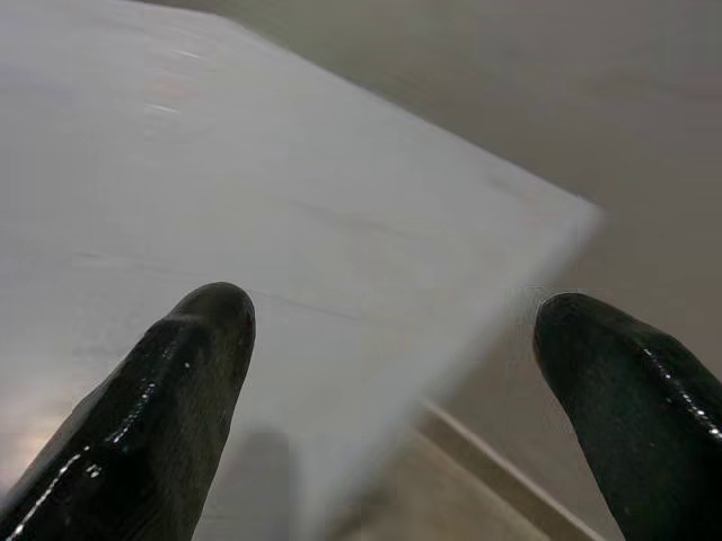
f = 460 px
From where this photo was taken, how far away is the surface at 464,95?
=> Looks like 83.7 cm.
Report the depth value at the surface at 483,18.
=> Somewhere near 80.8 cm.
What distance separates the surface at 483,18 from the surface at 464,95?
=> approx 13.4 cm
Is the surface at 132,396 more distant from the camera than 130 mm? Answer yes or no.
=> no
